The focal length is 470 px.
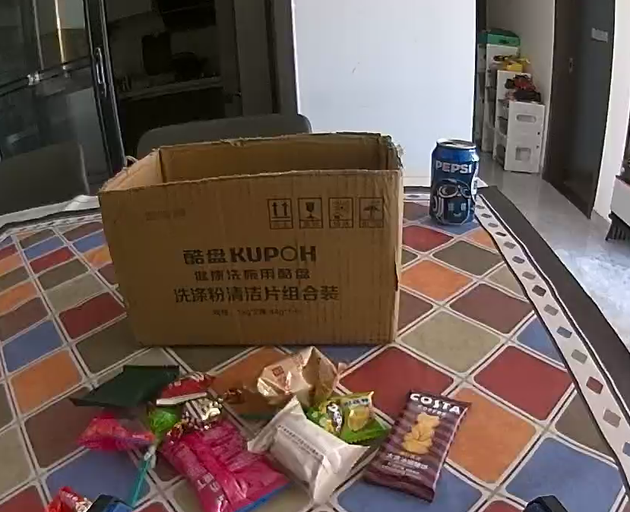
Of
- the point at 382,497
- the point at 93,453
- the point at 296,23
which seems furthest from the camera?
the point at 296,23

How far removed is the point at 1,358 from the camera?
407 millimetres

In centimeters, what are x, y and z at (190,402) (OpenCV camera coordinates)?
(-8.3, 9.5, 29.2)

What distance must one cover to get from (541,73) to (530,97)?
23.7 centimetres

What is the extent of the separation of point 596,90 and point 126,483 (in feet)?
11.59

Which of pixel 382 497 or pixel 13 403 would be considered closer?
pixel 382 497

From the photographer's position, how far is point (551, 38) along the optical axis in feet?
9.83

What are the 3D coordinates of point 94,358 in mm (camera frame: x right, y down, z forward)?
(-206, 87, 395)

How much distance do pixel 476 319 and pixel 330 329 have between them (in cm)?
14.1

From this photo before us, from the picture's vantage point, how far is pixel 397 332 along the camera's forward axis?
15.79 inches

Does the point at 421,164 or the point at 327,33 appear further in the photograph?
the point at 421,164

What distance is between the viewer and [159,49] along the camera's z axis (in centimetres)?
342.4

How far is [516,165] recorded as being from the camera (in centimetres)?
350.4

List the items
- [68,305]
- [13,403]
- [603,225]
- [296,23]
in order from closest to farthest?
[13,403], [68,305], [296,23], [603,225]

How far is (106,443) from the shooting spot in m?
0.27

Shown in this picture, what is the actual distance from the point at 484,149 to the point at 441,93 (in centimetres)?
267.2

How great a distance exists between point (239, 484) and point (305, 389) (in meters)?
0.08

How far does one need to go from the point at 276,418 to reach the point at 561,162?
3.69 metres

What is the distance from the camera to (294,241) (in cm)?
34.1

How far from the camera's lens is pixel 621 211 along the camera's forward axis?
2.17 m

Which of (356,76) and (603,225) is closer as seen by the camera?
(356,76)

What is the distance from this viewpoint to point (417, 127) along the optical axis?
1566mm

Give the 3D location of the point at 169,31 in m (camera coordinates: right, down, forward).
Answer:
(-1.152, -1.870, 3.371)
